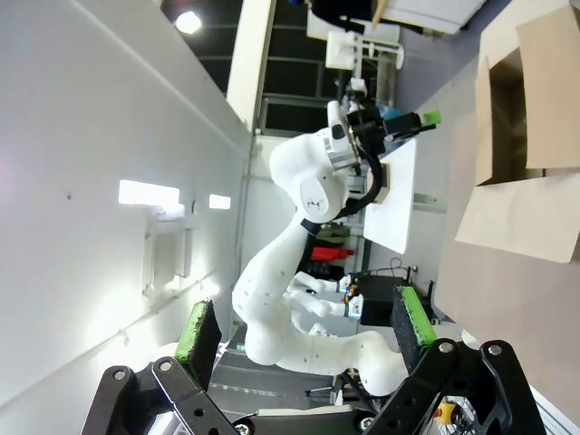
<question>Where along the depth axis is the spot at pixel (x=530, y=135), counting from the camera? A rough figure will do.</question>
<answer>Around 0.38m</answer>
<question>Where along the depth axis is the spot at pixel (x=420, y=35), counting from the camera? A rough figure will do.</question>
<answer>Around 3.50m</answer>
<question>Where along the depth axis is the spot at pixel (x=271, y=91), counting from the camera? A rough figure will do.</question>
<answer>Around 5.36m</answer>
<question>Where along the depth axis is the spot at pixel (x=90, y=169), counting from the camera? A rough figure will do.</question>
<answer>Around 1.74m</answer>
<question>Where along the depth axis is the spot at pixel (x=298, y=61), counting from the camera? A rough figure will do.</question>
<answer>Around 5.23m</answer>
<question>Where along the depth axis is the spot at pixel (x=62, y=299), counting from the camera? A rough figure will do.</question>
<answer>Around 1.55m</answer>
